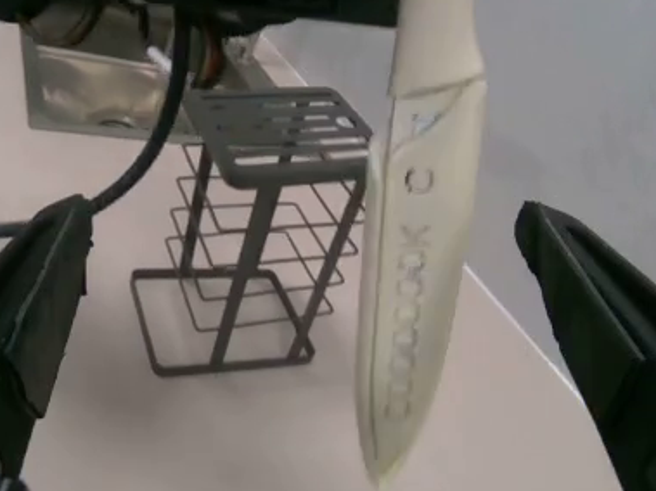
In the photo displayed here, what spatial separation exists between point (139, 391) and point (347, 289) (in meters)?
0.299

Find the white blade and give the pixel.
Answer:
[418,249]

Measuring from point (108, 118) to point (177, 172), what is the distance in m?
0.138

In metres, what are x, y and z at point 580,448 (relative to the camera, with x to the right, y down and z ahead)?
(0.265, 0.216, 0.639)

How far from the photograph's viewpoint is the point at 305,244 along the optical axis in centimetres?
72.4

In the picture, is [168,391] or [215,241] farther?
[215,241]

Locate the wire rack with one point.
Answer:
(253,232)

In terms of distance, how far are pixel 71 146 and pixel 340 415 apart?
0.460m

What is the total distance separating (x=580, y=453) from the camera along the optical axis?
631mm

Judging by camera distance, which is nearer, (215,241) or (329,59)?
(215,241)

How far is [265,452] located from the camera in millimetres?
456

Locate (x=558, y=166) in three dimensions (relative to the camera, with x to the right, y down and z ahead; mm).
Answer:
(260, -91, 679)

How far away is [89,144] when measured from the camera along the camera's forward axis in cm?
69.1

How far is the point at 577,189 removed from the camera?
0.659 metres

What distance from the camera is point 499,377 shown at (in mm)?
674

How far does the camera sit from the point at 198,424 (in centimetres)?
44.7

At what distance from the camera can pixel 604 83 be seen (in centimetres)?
63.6

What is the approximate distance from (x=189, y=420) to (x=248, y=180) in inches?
8.35

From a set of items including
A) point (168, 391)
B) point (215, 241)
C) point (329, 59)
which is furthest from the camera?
point (329, 59)
